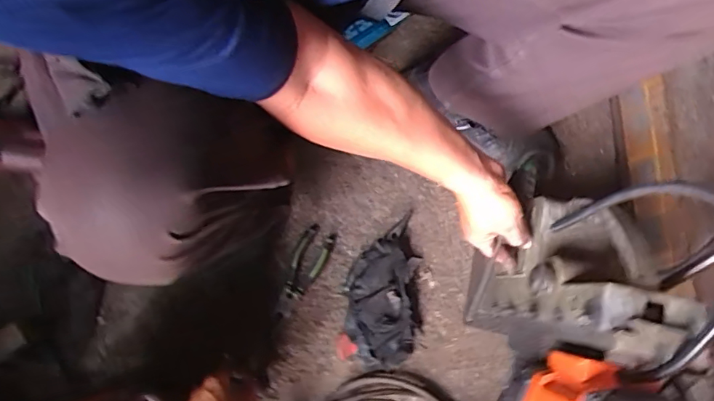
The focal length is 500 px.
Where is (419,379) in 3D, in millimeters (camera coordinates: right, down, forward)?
(97, 280, 786)

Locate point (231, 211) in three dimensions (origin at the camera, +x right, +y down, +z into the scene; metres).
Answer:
(-0.096, 0.008, 0.385)

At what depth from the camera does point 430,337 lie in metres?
0.809

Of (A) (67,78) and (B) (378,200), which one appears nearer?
(A) (67,78)

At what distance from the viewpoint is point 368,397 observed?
0.797 meters

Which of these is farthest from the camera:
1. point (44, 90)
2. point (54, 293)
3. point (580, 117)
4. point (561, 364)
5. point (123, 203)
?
point (580, 117)

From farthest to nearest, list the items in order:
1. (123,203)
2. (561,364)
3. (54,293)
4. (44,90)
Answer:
(54,293) > (561,364) > (44,90) > (123,203)

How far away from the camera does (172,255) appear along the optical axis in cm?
36.6

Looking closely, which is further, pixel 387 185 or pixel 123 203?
pixel 387 185

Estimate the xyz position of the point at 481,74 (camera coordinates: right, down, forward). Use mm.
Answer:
(157, -159, 635)

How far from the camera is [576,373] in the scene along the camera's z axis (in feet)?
1.537

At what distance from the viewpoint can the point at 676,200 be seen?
0.824m

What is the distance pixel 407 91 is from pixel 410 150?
5.8 cm

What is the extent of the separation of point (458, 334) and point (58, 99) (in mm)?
658

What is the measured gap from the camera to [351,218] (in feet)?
2.738

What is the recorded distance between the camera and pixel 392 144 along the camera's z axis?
0.481 metres

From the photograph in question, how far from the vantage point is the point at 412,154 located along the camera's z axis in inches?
19.56

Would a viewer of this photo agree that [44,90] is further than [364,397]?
No

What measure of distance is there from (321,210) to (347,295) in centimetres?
14.5

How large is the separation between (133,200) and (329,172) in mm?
535

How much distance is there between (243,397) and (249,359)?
21.4 cm

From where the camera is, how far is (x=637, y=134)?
0.858 metres

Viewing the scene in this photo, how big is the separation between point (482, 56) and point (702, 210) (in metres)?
0.531
